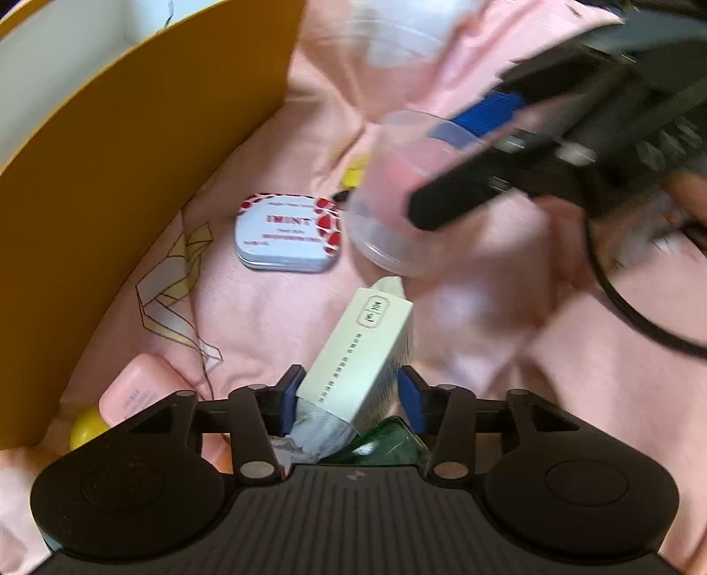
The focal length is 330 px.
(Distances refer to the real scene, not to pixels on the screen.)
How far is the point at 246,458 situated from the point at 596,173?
0.371ft

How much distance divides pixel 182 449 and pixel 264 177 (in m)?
0.183

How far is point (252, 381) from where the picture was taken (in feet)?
0.565

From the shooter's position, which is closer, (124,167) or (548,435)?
(548,435)

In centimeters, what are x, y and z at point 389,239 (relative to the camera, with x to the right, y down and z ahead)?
(1.6, -2.5, 14.6)

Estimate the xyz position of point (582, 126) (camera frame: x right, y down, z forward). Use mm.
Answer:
(65, -48, 68)

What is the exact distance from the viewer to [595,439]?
0.192 feet

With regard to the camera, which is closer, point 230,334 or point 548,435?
point 548,435

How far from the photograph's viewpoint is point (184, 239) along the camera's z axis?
0.601ft

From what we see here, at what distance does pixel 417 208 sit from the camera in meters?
0.122

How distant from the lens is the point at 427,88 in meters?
0.234

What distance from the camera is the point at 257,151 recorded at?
20.6 centimetres

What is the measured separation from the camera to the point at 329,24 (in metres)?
0.183

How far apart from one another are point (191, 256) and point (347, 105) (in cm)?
16.4

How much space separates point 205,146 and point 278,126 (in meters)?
0.070

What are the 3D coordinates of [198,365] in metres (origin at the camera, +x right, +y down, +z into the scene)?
(-0.088, 0.039, 0.169)

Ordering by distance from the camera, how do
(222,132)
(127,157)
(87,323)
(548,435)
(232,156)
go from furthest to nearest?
(232,156), (222,132), (87,323), (127,157), (548,435)

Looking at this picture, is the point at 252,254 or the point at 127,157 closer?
the point at 127,157

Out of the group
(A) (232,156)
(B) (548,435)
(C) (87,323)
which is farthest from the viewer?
(A) (232,156)

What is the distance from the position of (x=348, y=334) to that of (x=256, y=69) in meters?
0.158

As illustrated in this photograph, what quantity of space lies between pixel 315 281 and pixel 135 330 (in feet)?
0.362

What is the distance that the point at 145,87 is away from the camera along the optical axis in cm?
8.9

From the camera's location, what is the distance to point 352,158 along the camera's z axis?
0.227 m
